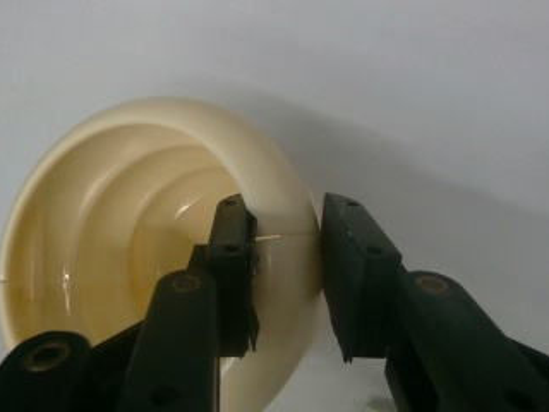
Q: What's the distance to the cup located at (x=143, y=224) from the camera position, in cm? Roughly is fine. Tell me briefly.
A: 16 cm, roughly.
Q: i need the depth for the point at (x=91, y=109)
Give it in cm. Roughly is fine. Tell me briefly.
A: Maybe 23 cm.
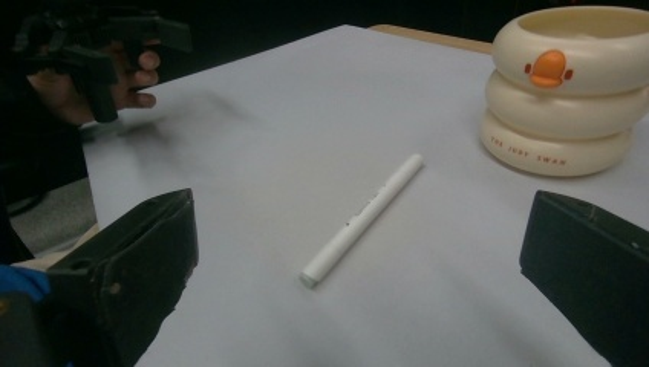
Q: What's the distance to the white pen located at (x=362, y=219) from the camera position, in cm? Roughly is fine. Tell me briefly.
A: 23 cm, roughly.
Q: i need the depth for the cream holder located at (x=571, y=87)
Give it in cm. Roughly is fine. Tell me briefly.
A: Maybe 20 cm.
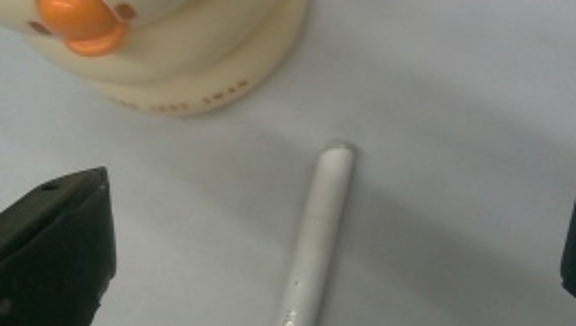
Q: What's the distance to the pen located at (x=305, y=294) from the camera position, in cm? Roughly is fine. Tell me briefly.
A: 17 cm, roughly.
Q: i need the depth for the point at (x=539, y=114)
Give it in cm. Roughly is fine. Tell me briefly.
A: Maybe 18 cm.
